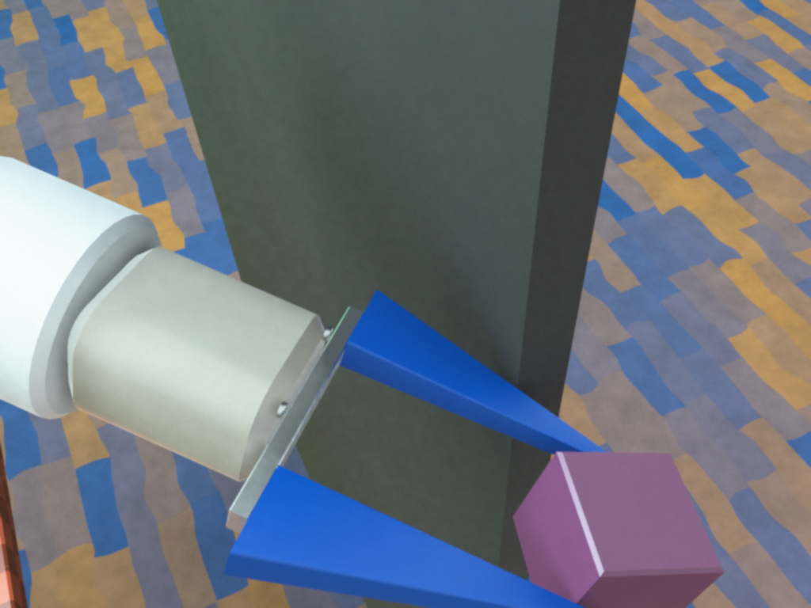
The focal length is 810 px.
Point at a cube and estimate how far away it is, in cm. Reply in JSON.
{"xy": [615, 532], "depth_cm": 22.4}
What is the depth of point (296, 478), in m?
0.23
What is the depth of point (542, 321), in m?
0.25
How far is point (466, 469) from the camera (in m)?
0.38
